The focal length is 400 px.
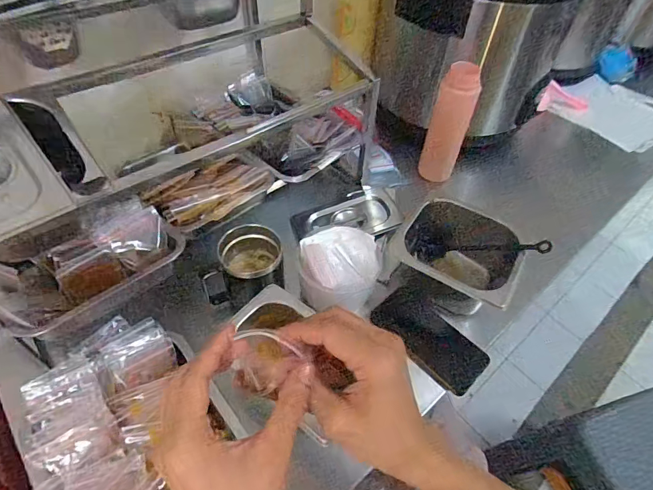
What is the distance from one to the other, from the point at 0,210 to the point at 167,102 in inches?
18.57

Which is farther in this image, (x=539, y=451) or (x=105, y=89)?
(x=539, y=451)

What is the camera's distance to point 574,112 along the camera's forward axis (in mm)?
971

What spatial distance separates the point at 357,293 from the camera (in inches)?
22.58

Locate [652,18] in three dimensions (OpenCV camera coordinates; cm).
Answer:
(98.6, -68.5, 118.7)

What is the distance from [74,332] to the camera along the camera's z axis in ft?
1.563

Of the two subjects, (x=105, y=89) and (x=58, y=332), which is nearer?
(x=58, y=332)

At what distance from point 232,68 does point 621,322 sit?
155.8cm

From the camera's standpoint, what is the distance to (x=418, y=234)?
2.180 ft

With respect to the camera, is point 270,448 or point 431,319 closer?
point 270,448

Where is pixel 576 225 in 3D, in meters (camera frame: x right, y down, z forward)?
(0.755, -0.058, 1.187)

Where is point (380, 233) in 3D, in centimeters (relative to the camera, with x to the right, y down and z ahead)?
(8.7, -1.9, 63.0)

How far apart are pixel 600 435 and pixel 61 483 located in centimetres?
90.4

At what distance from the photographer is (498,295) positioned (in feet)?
1.658

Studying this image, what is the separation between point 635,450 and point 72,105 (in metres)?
1.216

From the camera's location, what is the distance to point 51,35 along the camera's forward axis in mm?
464

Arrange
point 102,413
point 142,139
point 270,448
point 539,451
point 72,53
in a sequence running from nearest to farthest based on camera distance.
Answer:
point 270,448 → point 102,413 → point 72,53 → point 142,139 → point 539,451

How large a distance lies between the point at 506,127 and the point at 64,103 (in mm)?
883

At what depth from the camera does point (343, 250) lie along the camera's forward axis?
0.577m

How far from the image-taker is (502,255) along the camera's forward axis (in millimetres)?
590

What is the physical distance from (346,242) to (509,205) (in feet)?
2.459

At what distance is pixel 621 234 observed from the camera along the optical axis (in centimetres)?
204.7

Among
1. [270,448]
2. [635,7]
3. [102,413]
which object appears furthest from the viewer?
[635,7]
